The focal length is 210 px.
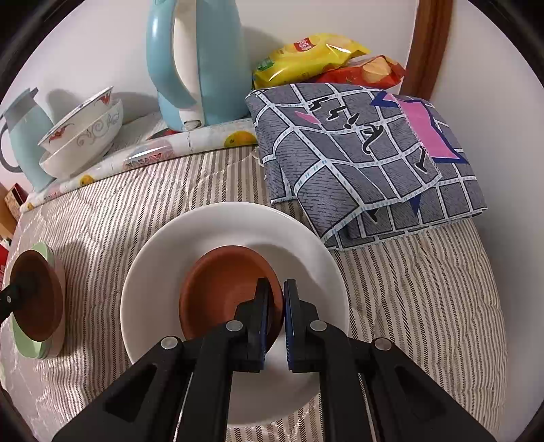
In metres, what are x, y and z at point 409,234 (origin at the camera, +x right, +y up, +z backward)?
(0.131, -0.003, -0.177)

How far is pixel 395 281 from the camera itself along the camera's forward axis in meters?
0.156

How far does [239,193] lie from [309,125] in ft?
0.306

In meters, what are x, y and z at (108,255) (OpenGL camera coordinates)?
(-0.175, -0.025, -0.166)

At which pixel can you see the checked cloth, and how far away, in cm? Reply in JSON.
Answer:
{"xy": [357, 153], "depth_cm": 17.2}

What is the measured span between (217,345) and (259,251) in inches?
2.81

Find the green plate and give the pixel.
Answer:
(31,343)

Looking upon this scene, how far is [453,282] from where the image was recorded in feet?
0.494

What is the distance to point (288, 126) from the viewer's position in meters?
0.153

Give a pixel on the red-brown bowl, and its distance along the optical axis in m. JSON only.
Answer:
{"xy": [221, 289], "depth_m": 0.125}

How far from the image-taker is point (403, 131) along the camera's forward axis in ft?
0.592

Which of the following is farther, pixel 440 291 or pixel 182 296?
pixel 440 291

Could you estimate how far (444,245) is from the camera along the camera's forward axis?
17.0 cm

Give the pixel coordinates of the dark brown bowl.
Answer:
[37, 299]

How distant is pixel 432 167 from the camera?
174mm

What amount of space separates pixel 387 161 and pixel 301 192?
0.108 metres

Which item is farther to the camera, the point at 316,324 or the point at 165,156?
the point at 165,156

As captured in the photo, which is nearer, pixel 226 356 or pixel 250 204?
pixel 226 356

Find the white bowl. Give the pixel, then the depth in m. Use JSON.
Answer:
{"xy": [221, 238], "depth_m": 0.129}

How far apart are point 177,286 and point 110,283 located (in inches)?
4.12

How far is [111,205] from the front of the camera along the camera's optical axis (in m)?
0.200

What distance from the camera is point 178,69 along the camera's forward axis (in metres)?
0.164
